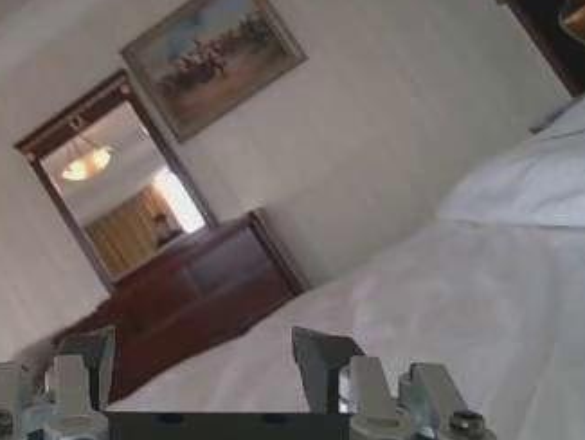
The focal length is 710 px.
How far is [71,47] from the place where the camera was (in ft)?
12.25

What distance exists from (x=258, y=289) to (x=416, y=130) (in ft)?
3.81

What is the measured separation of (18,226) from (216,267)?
4.208 ft

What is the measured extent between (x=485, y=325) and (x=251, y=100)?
3072 mm

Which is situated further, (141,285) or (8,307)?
(8,307)

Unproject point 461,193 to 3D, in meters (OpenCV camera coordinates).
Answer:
(0.349, -0.056, 1.561)

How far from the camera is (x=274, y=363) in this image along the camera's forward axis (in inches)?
45.69

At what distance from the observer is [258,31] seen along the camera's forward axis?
12.104ft

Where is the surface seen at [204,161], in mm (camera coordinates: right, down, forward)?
(-472, -311, 3735)

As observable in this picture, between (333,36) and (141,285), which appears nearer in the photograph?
(141,285)

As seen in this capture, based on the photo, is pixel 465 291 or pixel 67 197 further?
pixel 67 197

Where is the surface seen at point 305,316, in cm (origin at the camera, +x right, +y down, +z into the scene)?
(2.1, 19.3, 145.0)

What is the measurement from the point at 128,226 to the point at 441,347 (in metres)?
3.14

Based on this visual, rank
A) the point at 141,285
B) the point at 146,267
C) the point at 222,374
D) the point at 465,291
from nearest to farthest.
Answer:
the point at 465,291 → the point at 222,374 → the point at 141,285 → the point at 146,267

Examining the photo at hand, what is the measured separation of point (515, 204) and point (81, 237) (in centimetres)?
297.5

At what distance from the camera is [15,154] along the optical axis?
148.42 inches

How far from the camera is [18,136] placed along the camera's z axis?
148.20 inches

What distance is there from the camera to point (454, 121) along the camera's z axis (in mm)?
3678

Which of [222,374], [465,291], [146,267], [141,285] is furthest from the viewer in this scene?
[146,267]

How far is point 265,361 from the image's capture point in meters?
1.21

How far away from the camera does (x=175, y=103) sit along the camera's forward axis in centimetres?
371.8

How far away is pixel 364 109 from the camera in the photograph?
3.69 meters

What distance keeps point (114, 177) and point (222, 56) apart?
2.849 ft
